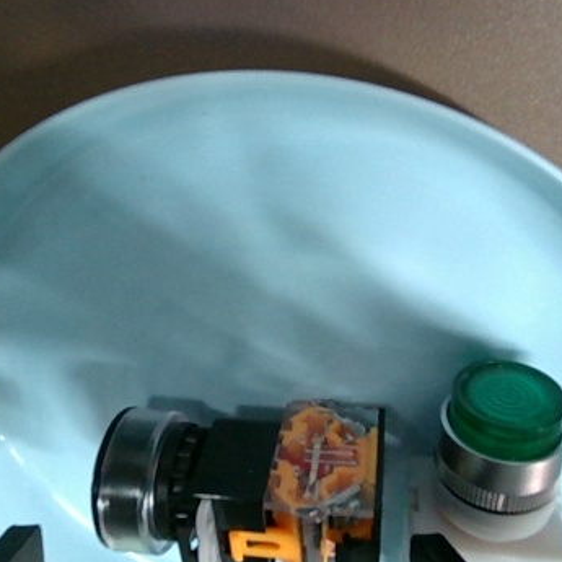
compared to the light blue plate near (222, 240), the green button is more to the right in this shot.
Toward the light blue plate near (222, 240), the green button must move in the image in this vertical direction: up.
